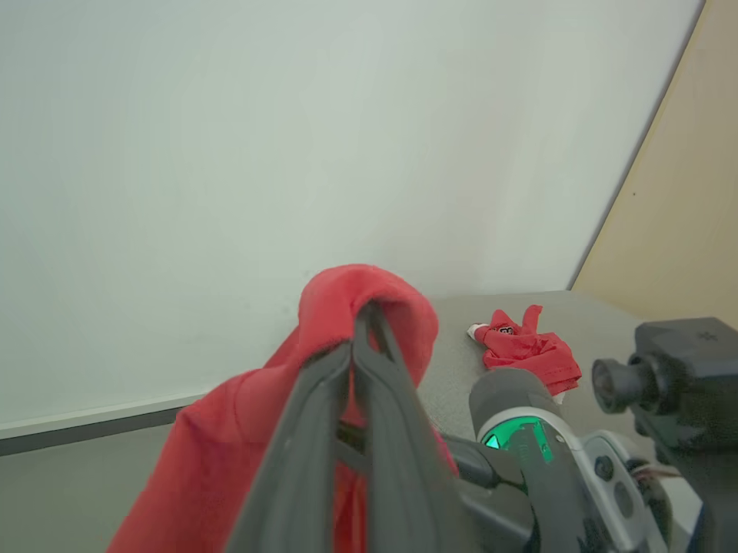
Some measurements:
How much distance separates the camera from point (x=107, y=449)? ~65.7 cm.
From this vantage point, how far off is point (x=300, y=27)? ~60.9 cm.
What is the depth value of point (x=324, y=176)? ~74.6 cm.
